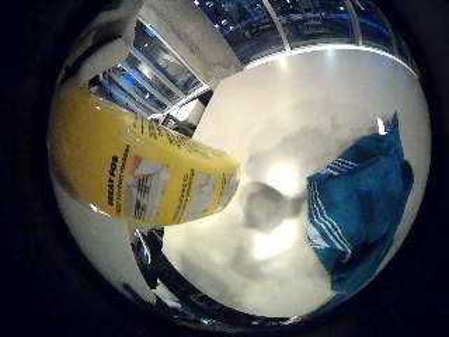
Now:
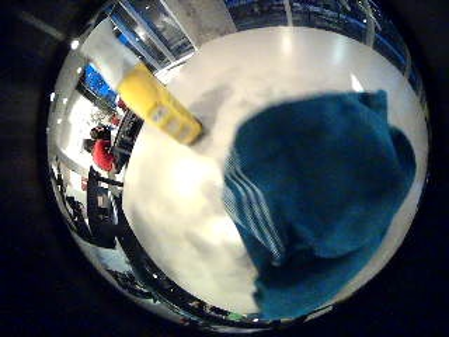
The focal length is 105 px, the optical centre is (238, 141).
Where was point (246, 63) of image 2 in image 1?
[280, 106]
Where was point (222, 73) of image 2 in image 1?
[259, 119]
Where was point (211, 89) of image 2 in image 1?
[254, 137]
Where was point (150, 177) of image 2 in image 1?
[208, 229]
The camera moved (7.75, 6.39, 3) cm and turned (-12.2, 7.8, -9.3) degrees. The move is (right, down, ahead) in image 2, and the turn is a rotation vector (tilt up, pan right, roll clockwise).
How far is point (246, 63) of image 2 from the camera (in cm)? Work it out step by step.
In image 1: (280, 106)
Lens distortion: too large to triangulate
Depth by eye ≈ 23.4 cm
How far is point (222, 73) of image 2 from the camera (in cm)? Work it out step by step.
In image 1: (259, 119)
Lens distortion: too large to triangulate
Depth by eye ≈ 24.8 cm
